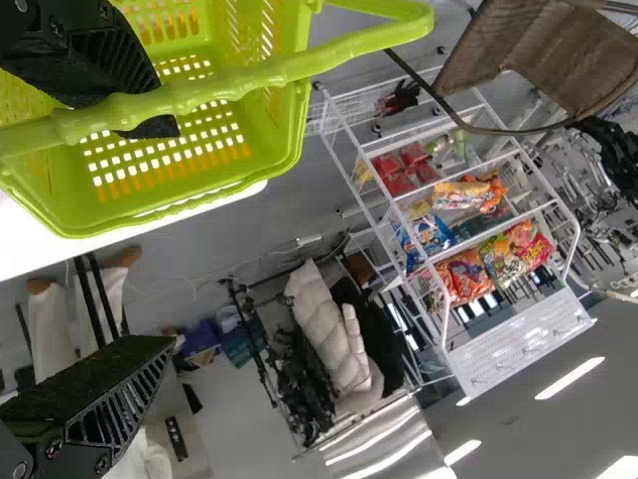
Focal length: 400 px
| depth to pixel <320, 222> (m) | 3.278 |
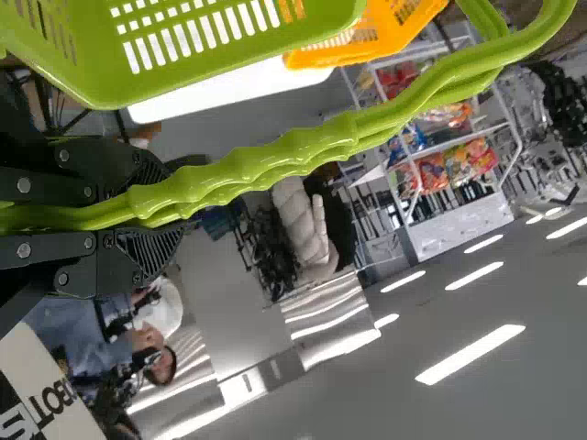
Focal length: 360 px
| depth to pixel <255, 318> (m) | 5.061 |
